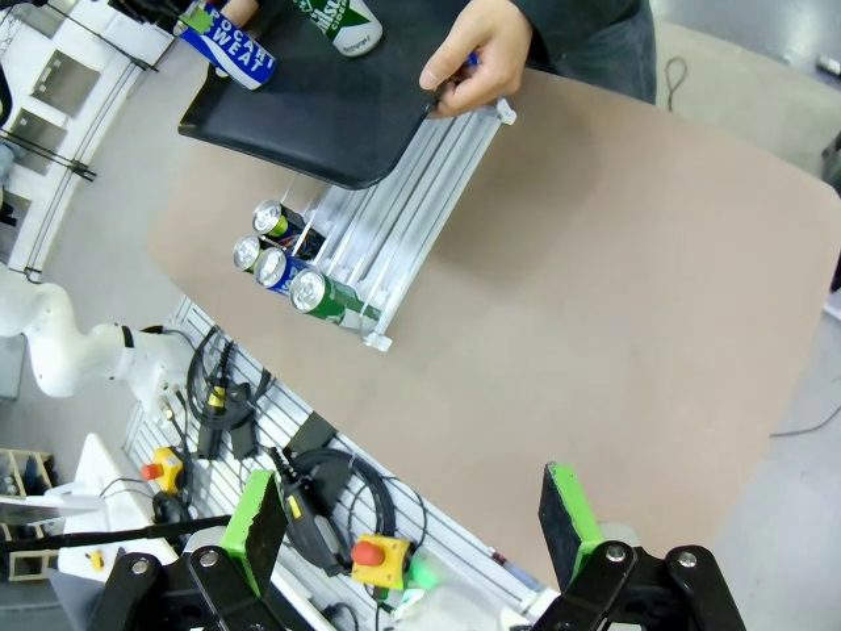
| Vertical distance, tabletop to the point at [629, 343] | 0.0 centimeters |
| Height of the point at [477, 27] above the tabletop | 25.7 centimeters |
